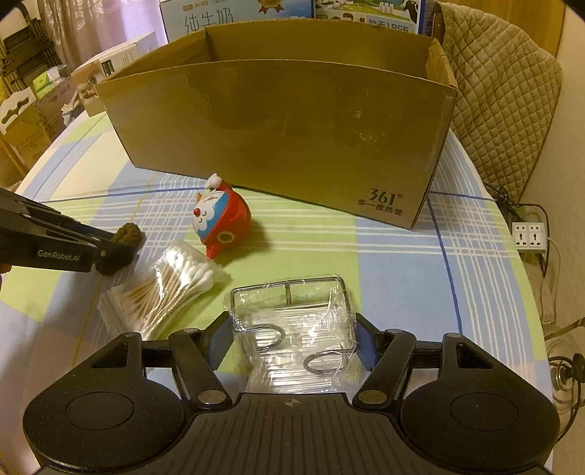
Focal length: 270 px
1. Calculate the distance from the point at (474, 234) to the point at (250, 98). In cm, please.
around 22 centimetres
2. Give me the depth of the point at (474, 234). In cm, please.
around 21 centimetres
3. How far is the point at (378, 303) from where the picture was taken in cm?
around 18 centimetres
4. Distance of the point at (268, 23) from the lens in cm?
around 27 centimetres
